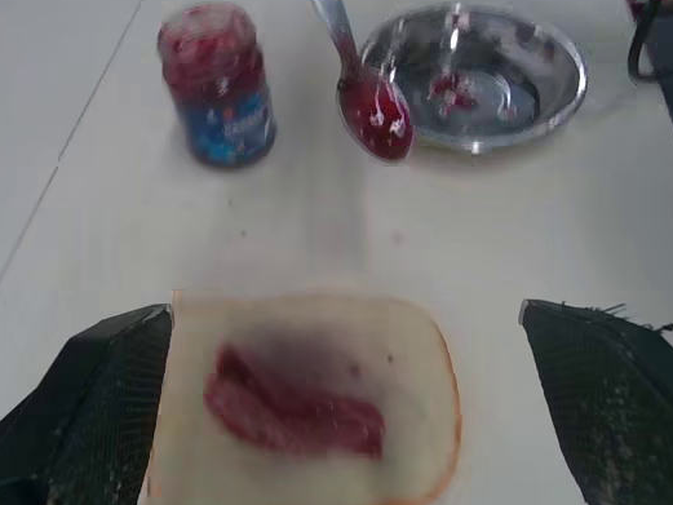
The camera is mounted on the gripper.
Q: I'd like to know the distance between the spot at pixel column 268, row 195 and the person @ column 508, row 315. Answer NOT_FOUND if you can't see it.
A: NOT_FOUND
Q: How much distance separates the camera from the jam jar @ column 216, row 85? Answer NOT_FOUND if you can't see it.
A: about 0.272 m
